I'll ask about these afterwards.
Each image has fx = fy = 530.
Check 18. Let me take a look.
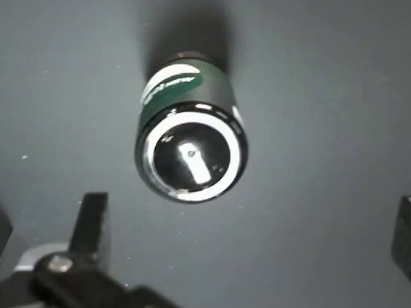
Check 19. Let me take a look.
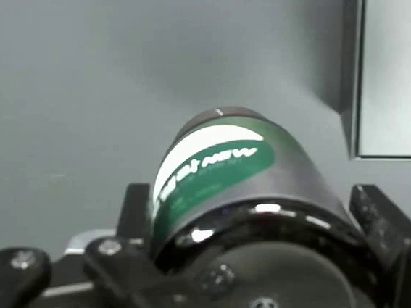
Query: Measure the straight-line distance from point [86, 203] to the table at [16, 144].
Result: It's about 7 centimeters.
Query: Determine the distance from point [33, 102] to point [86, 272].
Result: Looks like 29 centimeters.
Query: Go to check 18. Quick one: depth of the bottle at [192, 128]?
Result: 29 centimeters or so.
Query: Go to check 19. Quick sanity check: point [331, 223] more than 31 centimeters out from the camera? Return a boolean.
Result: False
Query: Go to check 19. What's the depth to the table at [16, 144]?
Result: That's 39 centimeters.
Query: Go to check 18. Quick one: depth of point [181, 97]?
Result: I'd say 30 centimeters.
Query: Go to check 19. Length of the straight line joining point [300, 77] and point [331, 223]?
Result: Close to 22 centimeters.
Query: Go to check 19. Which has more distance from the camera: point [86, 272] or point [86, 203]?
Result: Point [86, 203] is further.
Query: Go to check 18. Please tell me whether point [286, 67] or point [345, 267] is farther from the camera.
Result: It's point [345, 267].
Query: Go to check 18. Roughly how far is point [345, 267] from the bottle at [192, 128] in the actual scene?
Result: I'd say 26 centimeters.
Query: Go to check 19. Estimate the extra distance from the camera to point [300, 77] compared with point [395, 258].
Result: 20 centimeters farther.
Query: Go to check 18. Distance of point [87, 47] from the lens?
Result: That's 39 centimeters.
